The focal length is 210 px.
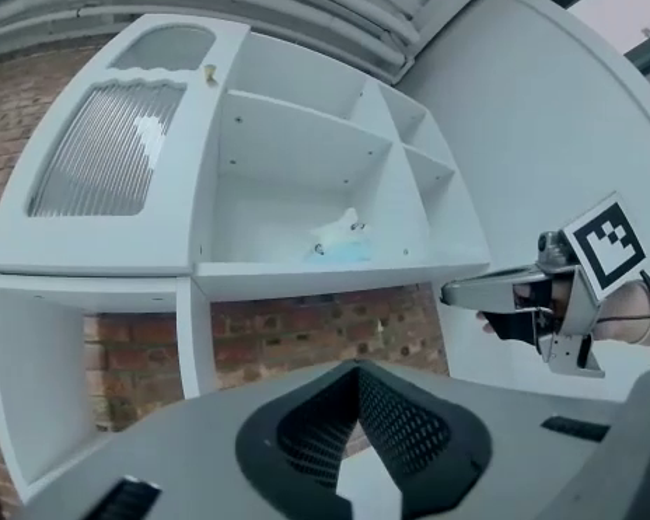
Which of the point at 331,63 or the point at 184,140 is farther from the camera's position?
the point at 331,63

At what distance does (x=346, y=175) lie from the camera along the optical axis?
0.574m

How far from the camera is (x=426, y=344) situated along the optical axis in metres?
0.717

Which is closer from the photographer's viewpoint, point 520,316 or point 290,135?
point 520,316

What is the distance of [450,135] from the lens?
2.941ft

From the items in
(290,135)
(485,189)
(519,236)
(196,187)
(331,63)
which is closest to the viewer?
(196,187)

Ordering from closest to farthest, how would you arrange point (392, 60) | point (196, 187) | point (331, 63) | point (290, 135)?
1. point (196, 187)
2. point (290, 135)
3. point (331, 63)
4. point (392, 60)

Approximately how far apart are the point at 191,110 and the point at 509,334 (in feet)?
1.640

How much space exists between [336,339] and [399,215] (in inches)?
15.05

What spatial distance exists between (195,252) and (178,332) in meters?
0.089

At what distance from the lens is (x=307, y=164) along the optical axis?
1.697ft

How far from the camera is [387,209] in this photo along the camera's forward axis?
0.493 meters

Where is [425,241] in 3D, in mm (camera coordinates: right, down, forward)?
(204, -37, 399)

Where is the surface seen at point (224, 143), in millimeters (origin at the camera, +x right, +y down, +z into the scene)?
(-223, -247, 412)

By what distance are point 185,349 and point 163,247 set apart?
4.08 inches

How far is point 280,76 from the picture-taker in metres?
0.518

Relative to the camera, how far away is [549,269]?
11.6 centimetres

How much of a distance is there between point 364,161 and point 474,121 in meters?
0.790

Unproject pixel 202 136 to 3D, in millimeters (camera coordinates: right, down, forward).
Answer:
(-168, -161, 244)

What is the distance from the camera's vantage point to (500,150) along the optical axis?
0.675m

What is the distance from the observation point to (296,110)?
35.7cm

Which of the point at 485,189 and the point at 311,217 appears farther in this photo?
the point at 485,189

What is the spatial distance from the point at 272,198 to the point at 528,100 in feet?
3.681
